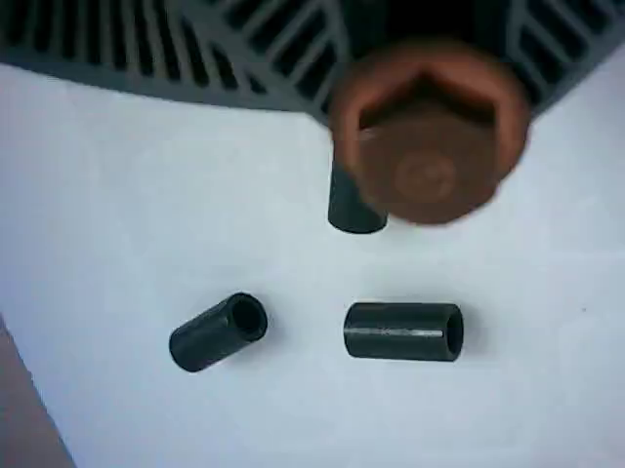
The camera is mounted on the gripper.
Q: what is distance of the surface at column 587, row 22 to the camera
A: 6.4 centimetres
